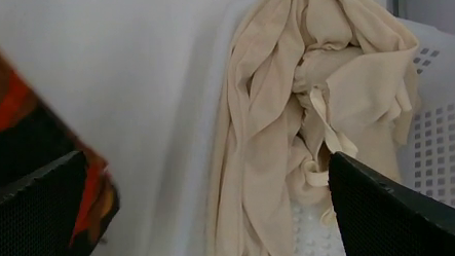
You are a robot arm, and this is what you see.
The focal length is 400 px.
If the camera panned left, would the cloth seen at (320,82)'s distance from the centre of the view grow? yes
Reading the photo right to left like a line of Arabic text, do you come to the cloth seen at (320,82) before or after the photo's centre? before
